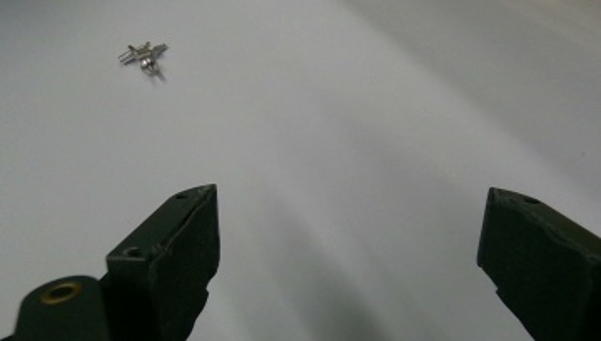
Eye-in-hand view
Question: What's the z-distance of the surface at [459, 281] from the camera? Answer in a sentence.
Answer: Measured from the camera, the surface at [459, 281] is 13.4 cm away.

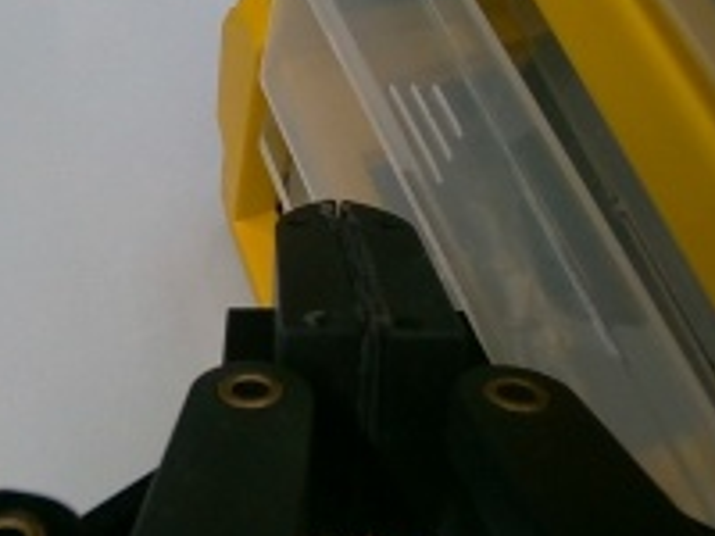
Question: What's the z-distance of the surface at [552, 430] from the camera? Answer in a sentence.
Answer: Measured from the camera, the surface at [552, 430] is 7.2 cm away.

